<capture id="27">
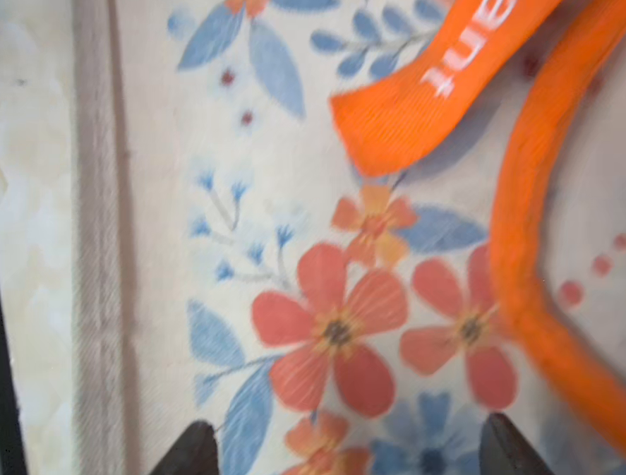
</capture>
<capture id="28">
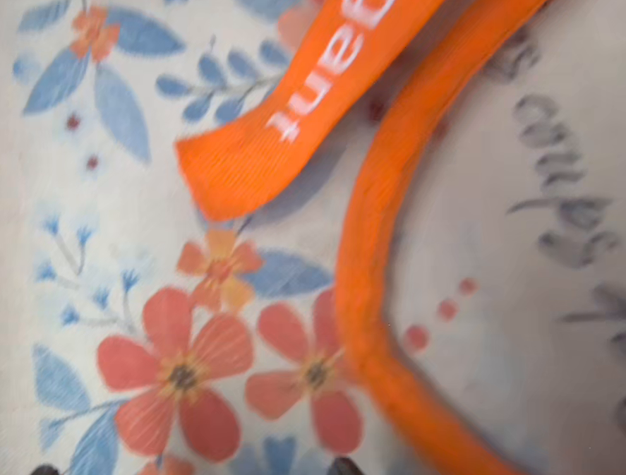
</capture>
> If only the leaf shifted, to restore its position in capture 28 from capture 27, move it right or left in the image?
left
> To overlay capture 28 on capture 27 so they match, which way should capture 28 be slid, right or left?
right
